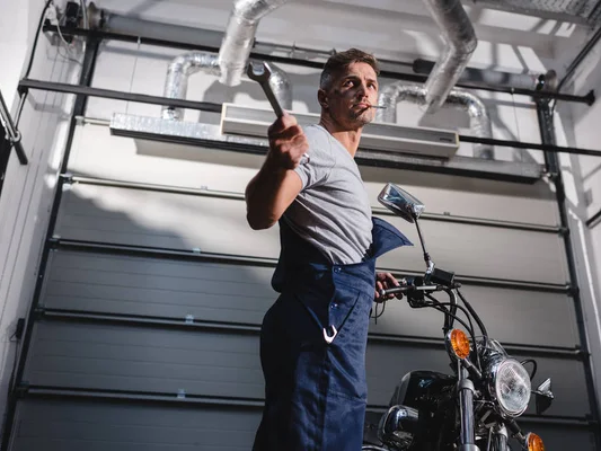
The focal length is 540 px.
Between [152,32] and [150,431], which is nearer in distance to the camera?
[150,431]

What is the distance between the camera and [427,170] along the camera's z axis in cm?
473

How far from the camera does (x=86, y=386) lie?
3739 millimetres

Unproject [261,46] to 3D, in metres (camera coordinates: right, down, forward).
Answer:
(-0.37, -1.67, 5.08)

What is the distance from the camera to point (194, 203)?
4.37 metres

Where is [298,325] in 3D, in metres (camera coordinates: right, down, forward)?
(0.00, 0.23, 1.25)

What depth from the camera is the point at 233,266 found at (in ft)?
13.9

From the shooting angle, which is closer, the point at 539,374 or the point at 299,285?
the point at 299,285

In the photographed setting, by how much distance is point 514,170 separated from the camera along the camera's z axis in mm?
4640

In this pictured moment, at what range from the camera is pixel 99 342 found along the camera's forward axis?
12.7 feet

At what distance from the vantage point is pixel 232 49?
4.19 m

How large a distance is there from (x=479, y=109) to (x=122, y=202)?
3.21m

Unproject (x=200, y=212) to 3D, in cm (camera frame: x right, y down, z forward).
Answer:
(-80, -10, 435)

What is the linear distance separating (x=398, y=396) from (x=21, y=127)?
313 cm

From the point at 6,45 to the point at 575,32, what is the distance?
5075 millimetres

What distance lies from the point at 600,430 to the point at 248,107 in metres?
3.68

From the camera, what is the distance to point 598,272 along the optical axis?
4588 millimetres

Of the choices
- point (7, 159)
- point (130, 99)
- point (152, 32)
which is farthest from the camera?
point (152, 32)

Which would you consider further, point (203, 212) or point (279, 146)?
point (203, 212)

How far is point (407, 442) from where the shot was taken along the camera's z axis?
210 centimetres

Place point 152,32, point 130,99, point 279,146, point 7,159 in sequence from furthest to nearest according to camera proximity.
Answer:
point 152,32
point 130,99
point 7,159
point 279,146

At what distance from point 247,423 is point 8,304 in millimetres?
1817

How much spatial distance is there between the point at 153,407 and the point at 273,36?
3.46 m
